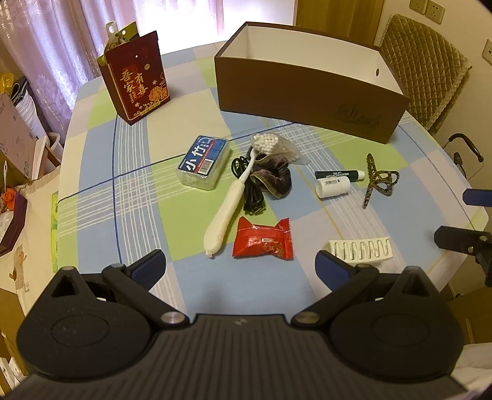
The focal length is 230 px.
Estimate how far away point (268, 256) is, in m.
0.28
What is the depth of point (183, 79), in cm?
49.5
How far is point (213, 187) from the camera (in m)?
0.33
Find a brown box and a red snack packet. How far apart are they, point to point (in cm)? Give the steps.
Brown box: at (287, 72), depth ≈ 31.9 cm
Red snack packet: at (253, 239), depth ≈ 26.3 cm
Gap across the image ≈ 25.2 cm
Depth gap = 31.9 - 26.3 = 5.6 cm
Total distance = sqrt(gap across the image^2 + depth gap^2) = sqrt(25.2^2 + 5.6^2) = 25.8 cm
